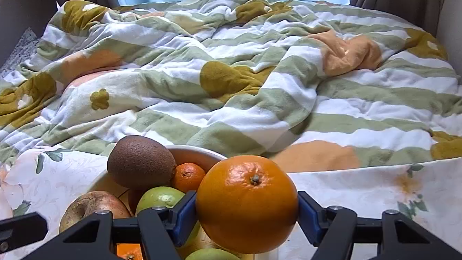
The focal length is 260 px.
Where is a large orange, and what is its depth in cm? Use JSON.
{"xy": [246, 200], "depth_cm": 11.0}
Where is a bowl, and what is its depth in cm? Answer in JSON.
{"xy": [204, 158], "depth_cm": 23.5}
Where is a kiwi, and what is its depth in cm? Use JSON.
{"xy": [138, 163], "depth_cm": 20.4}
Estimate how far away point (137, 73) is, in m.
0.64
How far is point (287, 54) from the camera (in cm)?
61.9
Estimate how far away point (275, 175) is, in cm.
12.0
